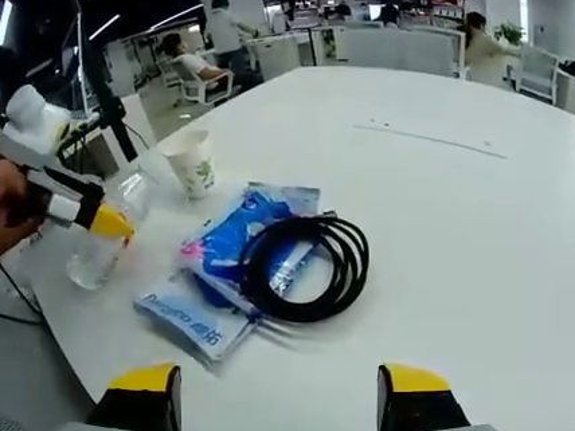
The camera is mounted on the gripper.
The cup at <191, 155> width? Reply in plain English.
Side to side, the width of the cup at <191, 155> is about 0.054 m.
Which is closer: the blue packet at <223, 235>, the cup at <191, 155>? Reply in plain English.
Comparing the blue packet at <223, 235> with the cup at <191, 155>, the nearer to the camera is the blue packet.
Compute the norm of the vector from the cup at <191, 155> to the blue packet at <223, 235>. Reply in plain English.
The straight-line distance between the cup at <191, 155> and the blue packet at <223, 235> is 0.126 m.
